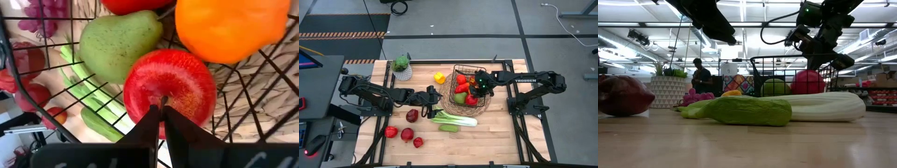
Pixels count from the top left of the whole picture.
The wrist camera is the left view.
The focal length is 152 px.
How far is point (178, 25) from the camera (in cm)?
11.9
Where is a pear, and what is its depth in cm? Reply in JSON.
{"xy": [118, 42], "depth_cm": 14.9}
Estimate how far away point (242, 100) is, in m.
0.163
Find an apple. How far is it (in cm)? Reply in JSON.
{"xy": [170, 91], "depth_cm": 11.5}
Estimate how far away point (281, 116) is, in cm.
14.9
